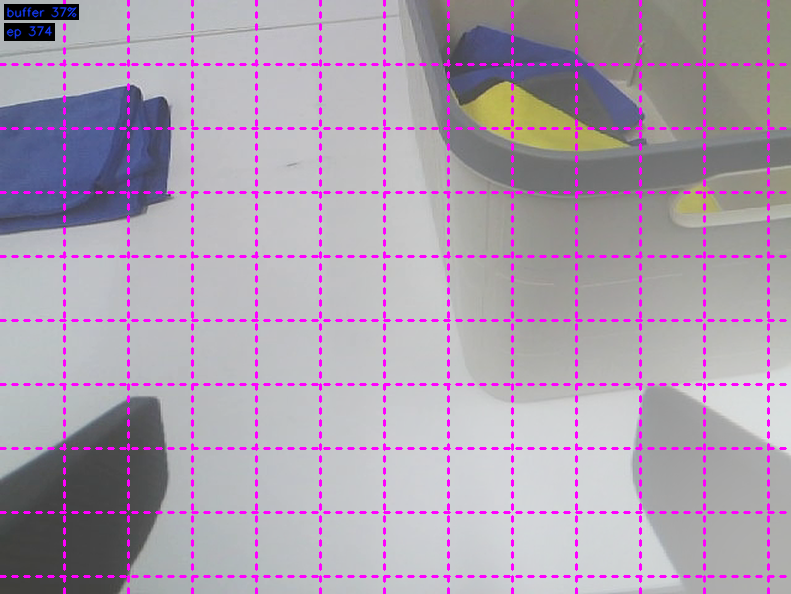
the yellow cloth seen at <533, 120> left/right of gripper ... Right.
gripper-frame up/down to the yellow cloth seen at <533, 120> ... Up: 0.6 inches.
